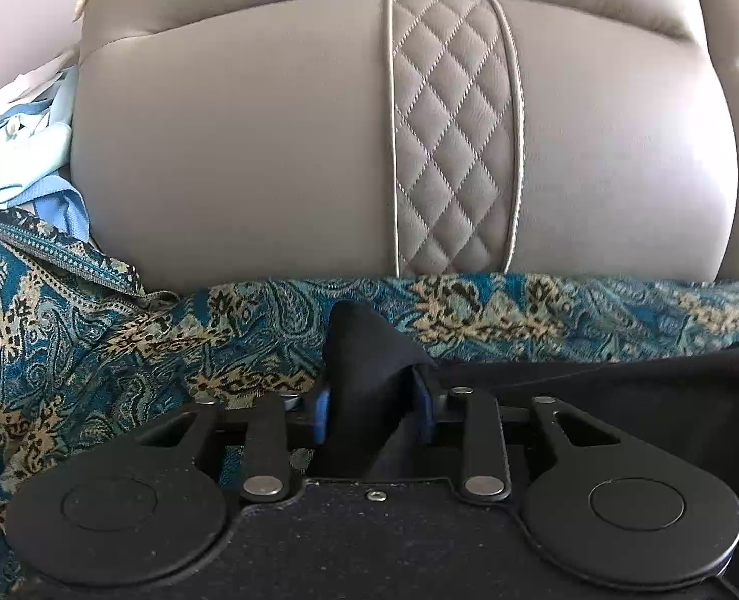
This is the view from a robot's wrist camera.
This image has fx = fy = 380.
Measured from the camera, is the point at [528, 425] farther than the point at [422, 273]? Write 1 for yes and 0 for no.
0

Okay, how far behind the point at [497, 502] does the point at [332, 85] sit? Tell me briefly.
The depth of the point at [332, 85] exceeds that of the point at [497, 502] by 16.5 centimeters.

I'd like the distance from the camera to the point at [553, 28]. Tell me briefly.
In this image, the depth of the point at [553, 28] is roughly 20.6 centimeters.

Distance of the point at [132, 47] from the lens? Tell me briefly.
Along the camera's viewing axis, the point at [132, 47] is 23.5 centimeters out.

Distance of the point at [451, 73] from the lens? Tell me briefly.
Relative to the camera, the point at [451, 73] sits at a depth of 21.3 centimeters.

